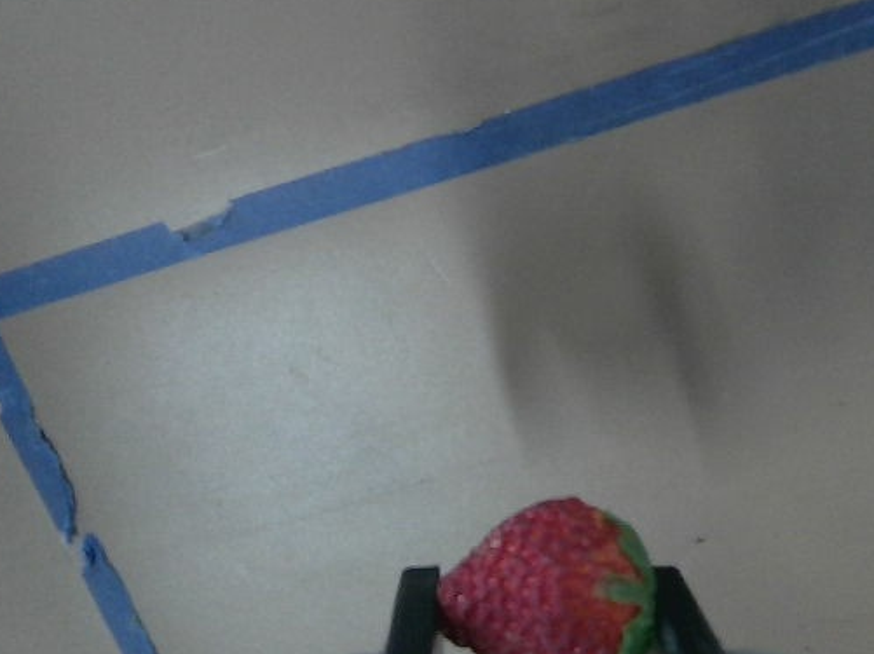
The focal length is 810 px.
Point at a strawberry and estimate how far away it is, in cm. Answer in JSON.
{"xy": [552, 600], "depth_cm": 12.6}
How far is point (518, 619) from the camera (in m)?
0.13
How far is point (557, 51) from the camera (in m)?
0.17
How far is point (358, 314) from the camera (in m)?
0.19
